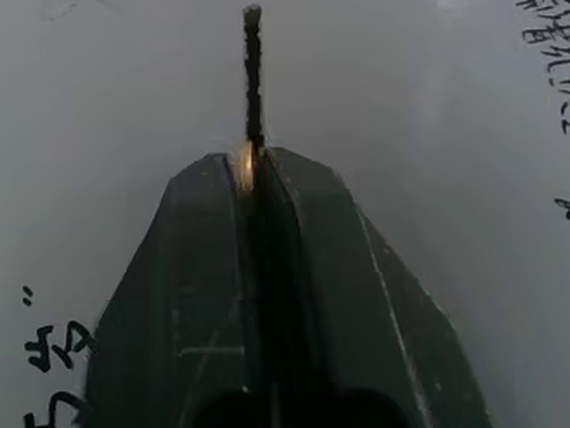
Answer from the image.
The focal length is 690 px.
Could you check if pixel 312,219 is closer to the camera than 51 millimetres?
no
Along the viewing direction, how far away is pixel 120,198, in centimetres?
11.1 centimetres
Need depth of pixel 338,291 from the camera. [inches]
2.7 inches
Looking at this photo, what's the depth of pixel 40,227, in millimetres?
110 millimetres
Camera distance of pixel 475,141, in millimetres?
115 millimetres
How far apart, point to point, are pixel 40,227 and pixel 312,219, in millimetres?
54 millimetres
